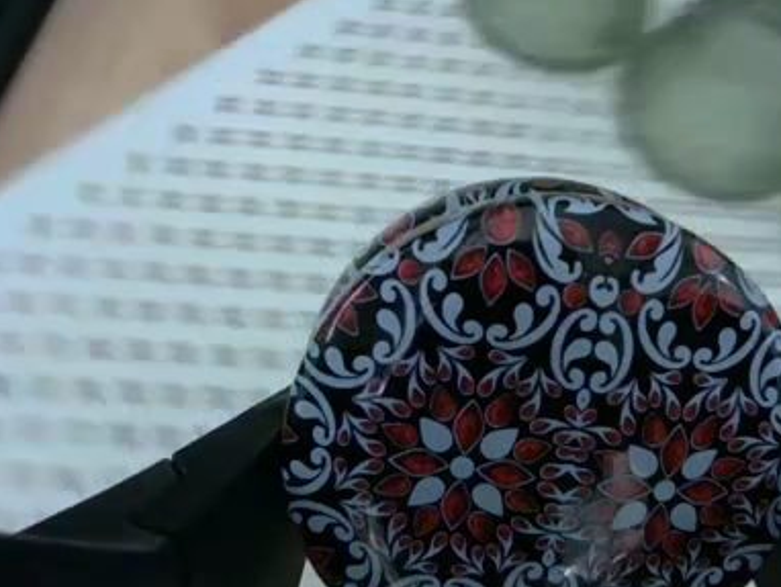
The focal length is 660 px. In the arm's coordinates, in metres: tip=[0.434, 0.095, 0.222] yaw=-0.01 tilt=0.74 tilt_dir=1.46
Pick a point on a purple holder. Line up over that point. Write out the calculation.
Purple holder: pixel (542, 416)
Going straight down, the gripper lands at: (516, 409)
Gap right in the image ≈ -0.002 m
Gap up in the image ≈ -0.007 m
Image right, in the arm's axes = (cos(yaw), sin(yaw)) = (cos(-0.01), sin(-0.01)) = (1.000, -0.010)
Image up, in the arm's axes = (-sin(yaw), cos(yaw)) = (0.010, 1.000)
Move = gap right · image right + gap up · image up = -0.002 · (1.000, -0.010) + (-0.007) · (0.010, 1.000) = (-0.002, -0.007) m
Target = tip + move = (0.434, 0.095) + (-0.002, -0.007) = (0.432, 0.088) m
Length of the move = √((-0.002)² + (-0.007)²) = 0.007 m
Already lined up (within 0.02 m)? 0.007 < 0.02, so yes
